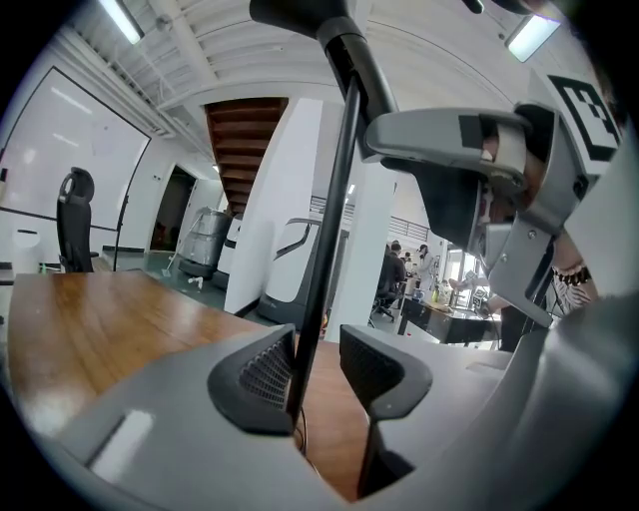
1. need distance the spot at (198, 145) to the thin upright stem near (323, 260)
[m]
3.878
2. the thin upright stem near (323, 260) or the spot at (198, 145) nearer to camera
thin upright stem near (323, 260)
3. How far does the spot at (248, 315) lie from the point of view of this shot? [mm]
1324
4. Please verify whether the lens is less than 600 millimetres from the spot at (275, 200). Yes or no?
No
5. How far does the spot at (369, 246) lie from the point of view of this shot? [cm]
92.1
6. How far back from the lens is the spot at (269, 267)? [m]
1.829
